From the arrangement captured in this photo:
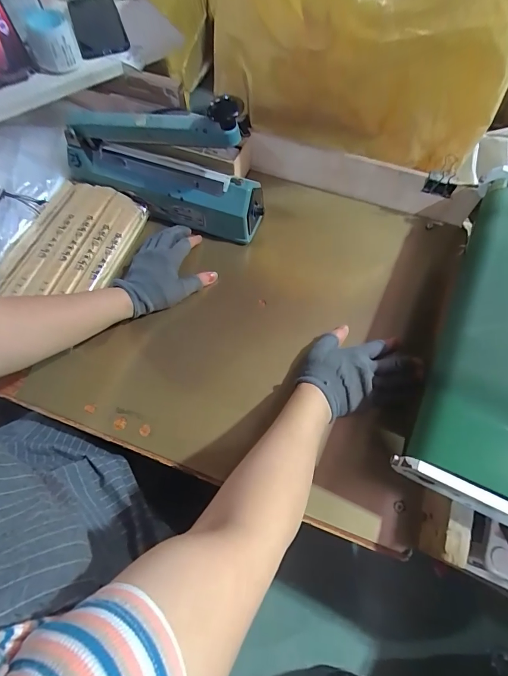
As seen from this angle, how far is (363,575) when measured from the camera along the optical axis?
2.712ft

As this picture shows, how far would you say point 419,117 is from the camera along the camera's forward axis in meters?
0.50

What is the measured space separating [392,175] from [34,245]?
54.8cm

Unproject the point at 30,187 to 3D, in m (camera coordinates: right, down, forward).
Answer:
(-0.343, -0.231, 0.549)

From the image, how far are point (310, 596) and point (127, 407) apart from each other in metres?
0.66

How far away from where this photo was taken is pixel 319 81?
18.25 inches

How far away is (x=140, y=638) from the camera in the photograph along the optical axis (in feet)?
0.54

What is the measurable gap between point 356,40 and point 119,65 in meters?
0.38

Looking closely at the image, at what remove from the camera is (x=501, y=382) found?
0.37 m

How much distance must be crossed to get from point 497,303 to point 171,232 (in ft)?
1.43

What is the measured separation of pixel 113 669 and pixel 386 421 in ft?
1.27

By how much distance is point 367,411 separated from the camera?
460 millimetres

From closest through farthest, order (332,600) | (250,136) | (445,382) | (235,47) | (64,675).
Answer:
(64,675) → (445,382) → (235,47) → (250,136) → (332,600)

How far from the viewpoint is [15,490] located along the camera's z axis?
270 millimetres

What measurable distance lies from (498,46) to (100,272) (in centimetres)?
55.6

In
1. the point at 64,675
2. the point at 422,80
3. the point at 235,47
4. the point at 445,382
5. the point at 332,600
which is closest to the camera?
the point at 64,675

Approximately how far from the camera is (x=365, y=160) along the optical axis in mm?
549

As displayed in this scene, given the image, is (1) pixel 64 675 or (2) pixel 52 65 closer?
(1) pixel 64 675

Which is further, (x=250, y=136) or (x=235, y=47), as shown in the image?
(x=250, y=136)

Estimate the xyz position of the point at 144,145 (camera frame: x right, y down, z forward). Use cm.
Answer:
(-15.6, -27.5, 51.2)

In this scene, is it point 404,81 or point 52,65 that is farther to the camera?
point 52,65

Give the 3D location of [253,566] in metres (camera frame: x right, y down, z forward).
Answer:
(-0.001, 0.149, 0.233)

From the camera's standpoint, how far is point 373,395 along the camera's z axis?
45.9 cm
